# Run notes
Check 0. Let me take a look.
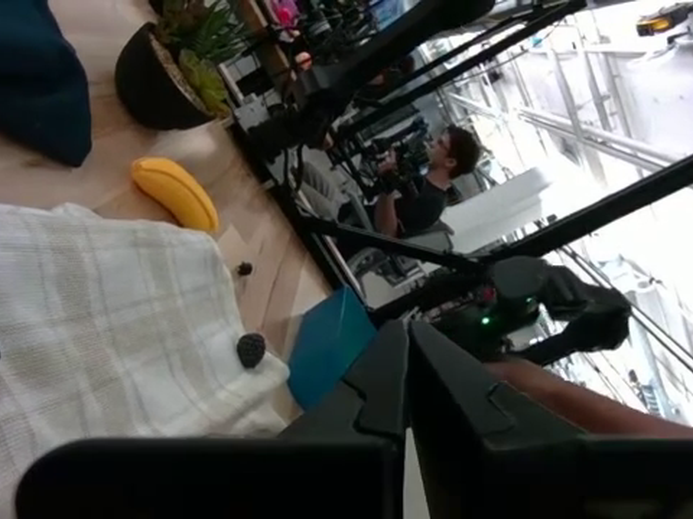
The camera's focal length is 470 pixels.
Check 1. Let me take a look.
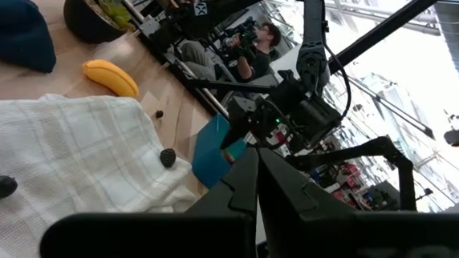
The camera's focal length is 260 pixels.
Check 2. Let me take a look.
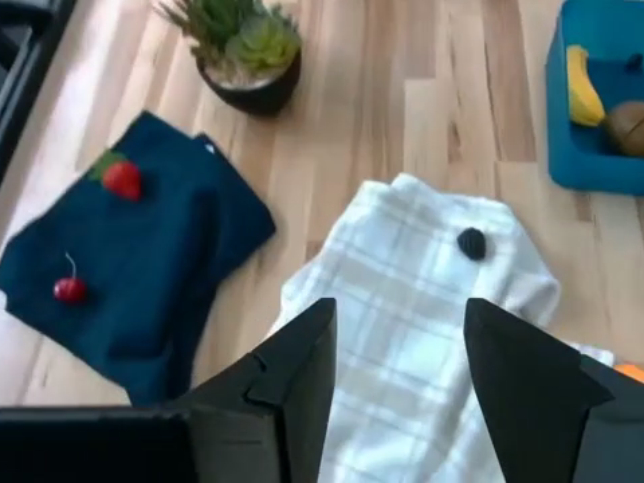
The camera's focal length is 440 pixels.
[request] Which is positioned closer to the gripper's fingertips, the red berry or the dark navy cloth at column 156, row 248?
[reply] The dark navy cloth.
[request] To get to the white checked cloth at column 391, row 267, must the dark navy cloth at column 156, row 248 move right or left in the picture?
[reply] Right.
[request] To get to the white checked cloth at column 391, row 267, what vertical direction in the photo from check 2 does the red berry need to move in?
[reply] Down.
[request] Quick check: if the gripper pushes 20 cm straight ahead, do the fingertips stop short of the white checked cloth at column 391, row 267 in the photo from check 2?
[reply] Yes.
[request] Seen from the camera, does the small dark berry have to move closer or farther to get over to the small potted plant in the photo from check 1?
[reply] Farther.
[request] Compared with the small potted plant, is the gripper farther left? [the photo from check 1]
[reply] No.
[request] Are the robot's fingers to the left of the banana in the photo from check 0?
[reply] No.
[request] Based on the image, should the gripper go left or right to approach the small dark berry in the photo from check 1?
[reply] Left.
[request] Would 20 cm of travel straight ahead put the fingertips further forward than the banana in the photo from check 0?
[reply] No.
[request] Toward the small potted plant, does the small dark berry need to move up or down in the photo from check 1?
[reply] Up.
